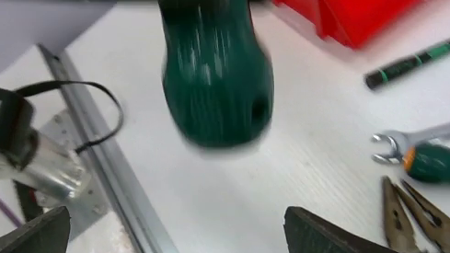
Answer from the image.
right shift needed to reach the black screwdriver seen at (385, 74)? Return JSON. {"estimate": true}
how far left or right do the fingers have to go to be in line with the long wrench
Answer in m. A rough figure will do. Return JSON. Use signs: + is left. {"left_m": -0.21}
Tell me whether the jaws would still fall short of the long wrench once pushed 0.3 m along their axis. Return JSON. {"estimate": false}
How far away along the pointing direction is the black screwdriver seen at (385, 74) from the gripper fingertips (m)? A rough figure will do. Return JSON. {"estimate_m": 0.22}
